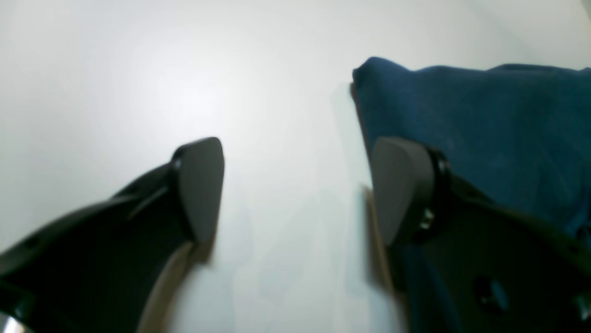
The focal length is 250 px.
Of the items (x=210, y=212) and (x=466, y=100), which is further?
(x=466, y=100)

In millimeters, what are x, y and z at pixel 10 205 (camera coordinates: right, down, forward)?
(-116, 14, 98)

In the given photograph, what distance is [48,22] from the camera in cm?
12.1

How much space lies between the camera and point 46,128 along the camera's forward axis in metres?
0.11

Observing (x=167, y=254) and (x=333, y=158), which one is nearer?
(x=167, y=254)

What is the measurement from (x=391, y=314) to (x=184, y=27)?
0.600 feet

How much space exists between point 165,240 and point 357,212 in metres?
0.09

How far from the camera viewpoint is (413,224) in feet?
0.25

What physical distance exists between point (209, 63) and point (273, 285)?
0.12 metres

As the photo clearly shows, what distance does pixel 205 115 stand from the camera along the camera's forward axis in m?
0.13

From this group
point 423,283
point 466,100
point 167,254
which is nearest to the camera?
point 167,254

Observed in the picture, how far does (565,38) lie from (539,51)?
0.05 metres

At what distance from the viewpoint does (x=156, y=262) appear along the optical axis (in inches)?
2.85

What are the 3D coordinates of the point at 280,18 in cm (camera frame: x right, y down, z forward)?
(-1.2, -9.3, 15.4)

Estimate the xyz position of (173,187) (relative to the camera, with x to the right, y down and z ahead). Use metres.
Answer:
(-0.035, 0.005, 0.069)

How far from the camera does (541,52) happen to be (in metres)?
0.21

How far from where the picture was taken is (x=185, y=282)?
10.6cm

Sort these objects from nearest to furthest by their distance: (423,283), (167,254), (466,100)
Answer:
(167,254) < (423,283) < (466,100)

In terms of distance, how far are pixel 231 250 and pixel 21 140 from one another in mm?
101

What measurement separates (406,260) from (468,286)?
5.7 centimetres

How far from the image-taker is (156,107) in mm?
122

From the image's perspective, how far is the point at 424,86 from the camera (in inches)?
6.13
